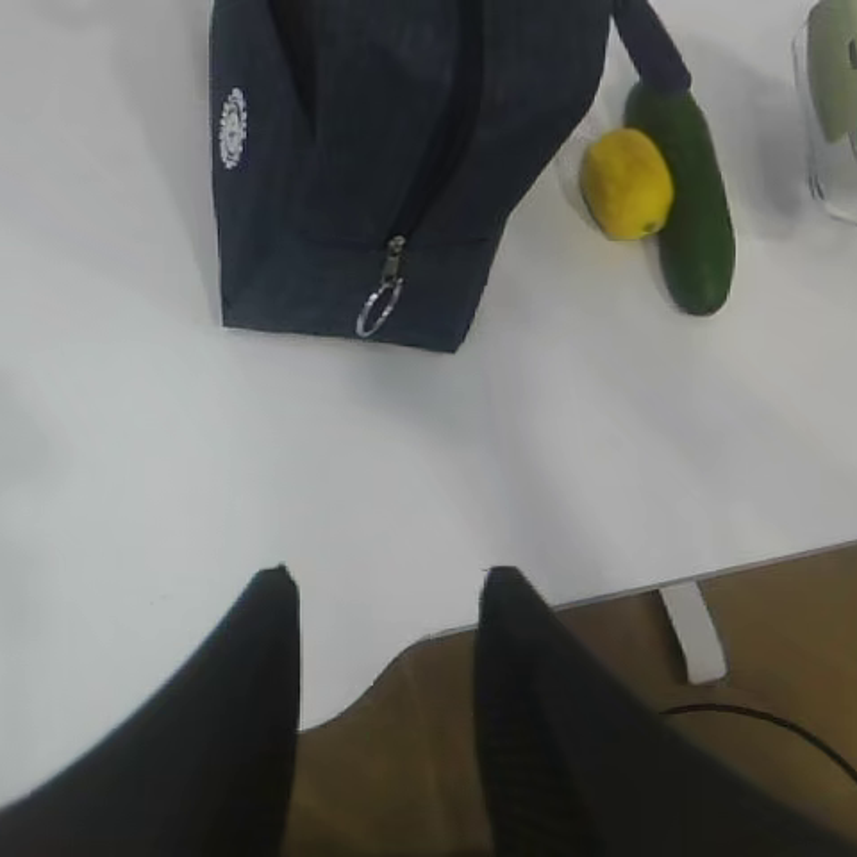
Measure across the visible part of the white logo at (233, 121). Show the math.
True span ≈ 3.8 cm
Edges: (233, 88), (233, 166)
Span in the image = 166 − 88 = 78 px
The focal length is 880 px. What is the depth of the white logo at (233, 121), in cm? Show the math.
Depth = focal length × true span ÷ span in the image = 880 × 3.8 ÷ 78 = 42.9 cm
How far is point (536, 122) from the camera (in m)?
0.335
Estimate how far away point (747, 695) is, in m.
0.435
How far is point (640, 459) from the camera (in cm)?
46.6
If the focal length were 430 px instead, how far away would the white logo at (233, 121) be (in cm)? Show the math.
Depth = focal length × true span ÷ span in the image = 430 × 3.8 ÷ 78 = 20.9 cm
